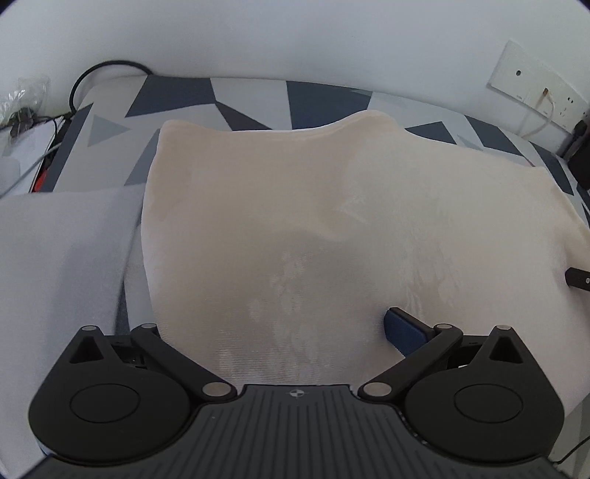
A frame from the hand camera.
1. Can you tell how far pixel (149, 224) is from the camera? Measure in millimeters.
Approx. 148 mm
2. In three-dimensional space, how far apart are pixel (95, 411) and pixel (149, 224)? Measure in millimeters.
Approx. 124 mm
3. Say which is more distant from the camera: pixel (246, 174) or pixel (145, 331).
Pixel (246, 174)
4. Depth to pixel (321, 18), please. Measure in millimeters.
Approx. 241 mm
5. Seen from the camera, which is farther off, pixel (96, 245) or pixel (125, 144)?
Pixel (125, 144)
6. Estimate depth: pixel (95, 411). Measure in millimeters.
Approx. 42 mm
